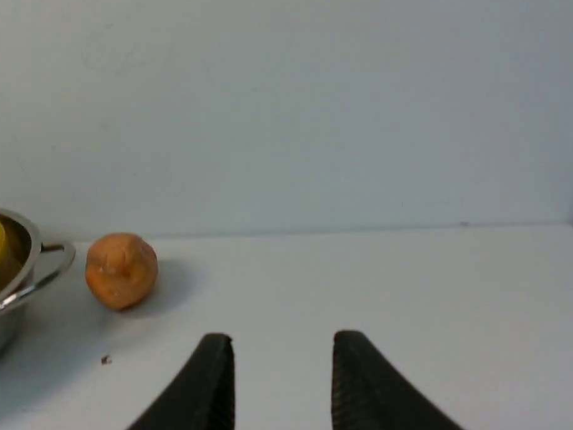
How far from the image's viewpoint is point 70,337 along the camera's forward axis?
453mm

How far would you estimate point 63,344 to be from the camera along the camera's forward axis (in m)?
0.444

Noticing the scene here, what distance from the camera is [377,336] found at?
431mm

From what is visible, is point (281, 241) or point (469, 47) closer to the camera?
point (469, 47)

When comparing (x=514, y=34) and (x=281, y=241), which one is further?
(x=281, y=241)

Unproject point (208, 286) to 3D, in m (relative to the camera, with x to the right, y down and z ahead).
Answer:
(-0.071, 0.065, 0.511)

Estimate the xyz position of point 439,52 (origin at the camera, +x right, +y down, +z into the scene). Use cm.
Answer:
(13.3, -14.2, 50.5)

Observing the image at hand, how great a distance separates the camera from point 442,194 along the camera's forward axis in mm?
571

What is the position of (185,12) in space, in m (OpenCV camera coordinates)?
(-0.089, -0.179, 0.500)

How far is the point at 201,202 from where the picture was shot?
23.23 inches

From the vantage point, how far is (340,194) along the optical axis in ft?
1.894

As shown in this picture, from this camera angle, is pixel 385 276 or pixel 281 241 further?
pixel 281 241

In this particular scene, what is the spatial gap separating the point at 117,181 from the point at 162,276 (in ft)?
0.398

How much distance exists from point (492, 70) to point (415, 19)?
0.082m

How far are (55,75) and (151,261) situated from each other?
8.06 inches

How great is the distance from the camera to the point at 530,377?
382 millimetres

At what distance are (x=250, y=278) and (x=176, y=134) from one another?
6.35 inches

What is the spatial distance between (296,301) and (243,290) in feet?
0.171

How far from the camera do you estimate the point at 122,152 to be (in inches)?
22.32

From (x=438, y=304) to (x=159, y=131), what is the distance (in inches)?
12.07

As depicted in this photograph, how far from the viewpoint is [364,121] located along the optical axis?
53.8cm
